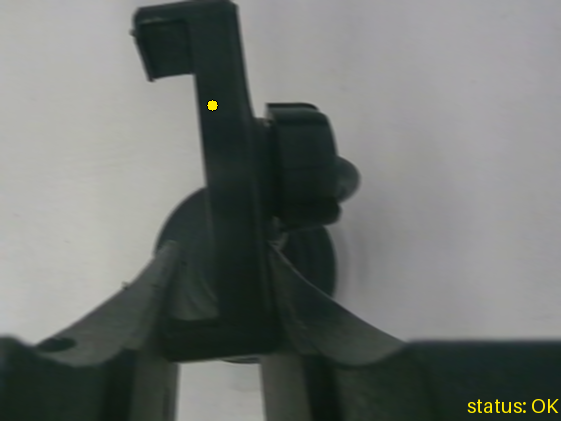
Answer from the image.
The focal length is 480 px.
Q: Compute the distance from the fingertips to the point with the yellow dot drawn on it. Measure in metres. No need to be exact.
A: About 0.06 m from the point with the yellow dot drawn on it.
